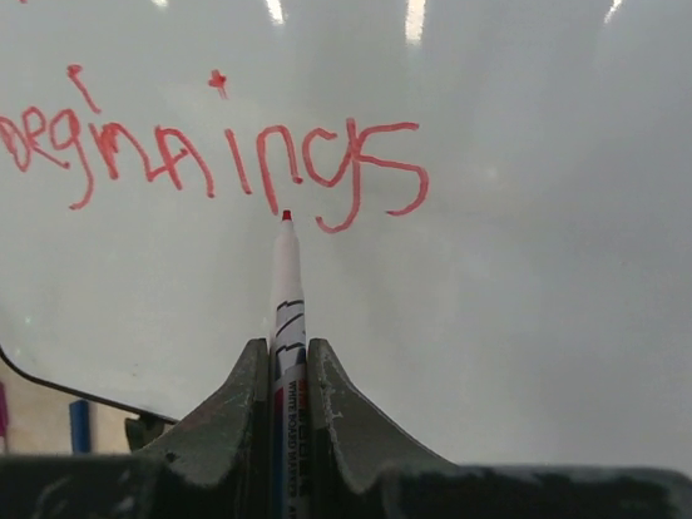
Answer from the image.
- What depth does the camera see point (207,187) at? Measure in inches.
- 8.9 inches from the camera.
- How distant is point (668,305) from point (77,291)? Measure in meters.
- The distance is about 0.280 meters.
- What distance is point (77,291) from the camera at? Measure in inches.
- I'd estimate 11.5 inches.
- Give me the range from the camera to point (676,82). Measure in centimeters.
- 16.1 centimeters, roughly.
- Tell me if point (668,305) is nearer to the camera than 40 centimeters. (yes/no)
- yes
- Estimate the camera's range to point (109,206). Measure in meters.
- Estimated at 0.249 meters.
